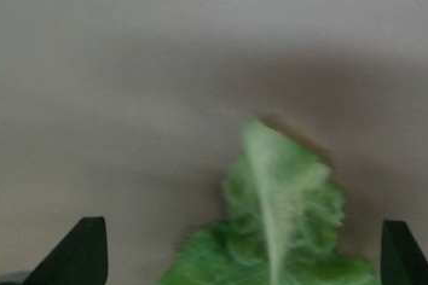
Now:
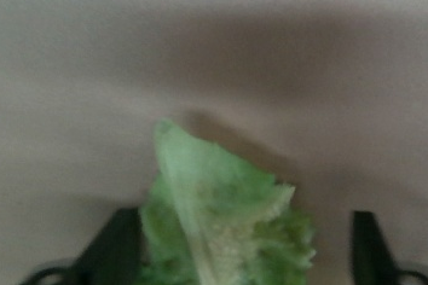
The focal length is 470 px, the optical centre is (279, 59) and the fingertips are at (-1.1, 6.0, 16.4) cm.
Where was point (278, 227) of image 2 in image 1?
[319, 195]
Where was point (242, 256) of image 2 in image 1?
[294, 212]
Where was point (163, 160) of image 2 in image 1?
[247, 141]
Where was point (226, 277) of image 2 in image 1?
[283, 226]
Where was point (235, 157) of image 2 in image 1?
[293, 143]
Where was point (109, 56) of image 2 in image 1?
[208, 74]
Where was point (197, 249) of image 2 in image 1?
[266, 205]
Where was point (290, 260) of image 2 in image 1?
[326, 219]
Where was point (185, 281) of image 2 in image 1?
[252, 232]
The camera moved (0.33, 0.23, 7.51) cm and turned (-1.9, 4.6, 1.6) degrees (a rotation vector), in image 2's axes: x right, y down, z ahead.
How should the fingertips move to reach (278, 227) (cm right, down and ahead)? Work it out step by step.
Same point in image 1: (319, 195)
Lens distortion: small
With the camera's turn undone = (319, 195) rotated by (1.9, -4.6, -1.6) degrees = (284, 177)
Parallax in y = 177 − 227 = -50 px
Pixels from centre = 177 − 59 = 118 px
Depth = (focal length × move down − pixels from centre × move ahead) ÷ parallax = (470 × 0.23 − 118 × 7.51) ÷ (-50) = (108.1 − 886.18) ÷ (-50) = -778.08 ÷ (-50) = 15.6 cm
Right of the camera = (x − centre x) × depth ÷ focal length = (278 − 279) × 15.6 ÷ 470 = 0.0 cm
Down from the camera = (y − centre y) × depth ÷ focal length = (227 − 59) × 15.6 ÷ 470 = 5.6 cm
From the fingertips = (right, down, depth) − fingertips = (0.0, 5.6, 15.6) − (-1.1, 6.0, 16.4) = (1.1, -0.4, -0.8) cm
Between the fingers? yes
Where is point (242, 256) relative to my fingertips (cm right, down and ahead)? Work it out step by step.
Same point in image 1: (294, 212)
Lens distortion: small
With the camera's turn undone = (294, 212) rotated by (1.9, -4.6, -1.6) degrees = (260, 195)
Parallax in y = 195 − 256 = -61 px
Pixels from centre = 195 − 59 = 136 px
Depth = (focal length × move down − pixels from centre × move ahead) ÷ parallax = (470 × 0.23 − 136 × 7.51) ÷ (-61) = (108.1 − 1021.36) ÷ (-61) = -913.26 ÷ (-61) = 15.0 cm
Right of the camera = (x − centre x) × depth ÷ focal length = (242 − 279) × 15.0 ÷ 470 = -1.2 cm
Down from the camera = (y − centre y) × depth ÷ focal length = (256 − 59) × 15.0 ÷ 470 = 6.3 cm
From the fingertips = (right, down, depth) − fingertips = (-1.2, 6.3, 15.0) − (-1.1, 6.0, 16.4) = (-0.1, 0.3, -1.4) cm
Between the fingers? yes
